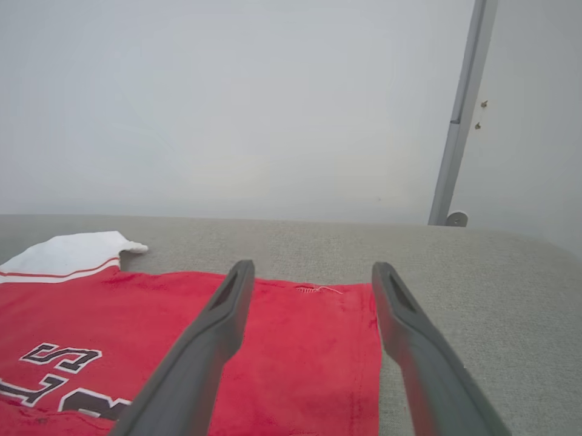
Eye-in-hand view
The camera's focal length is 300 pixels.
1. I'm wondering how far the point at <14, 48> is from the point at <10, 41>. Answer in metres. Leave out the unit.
0.012
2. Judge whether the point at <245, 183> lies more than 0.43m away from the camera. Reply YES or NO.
YES
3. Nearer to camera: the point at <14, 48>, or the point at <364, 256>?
point at <364, 256>
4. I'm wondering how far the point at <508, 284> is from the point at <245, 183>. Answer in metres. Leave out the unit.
0.456
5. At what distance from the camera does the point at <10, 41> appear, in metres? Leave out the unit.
0.495
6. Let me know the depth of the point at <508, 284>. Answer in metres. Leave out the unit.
0.290
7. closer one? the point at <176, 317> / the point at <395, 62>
point at <176, 317>
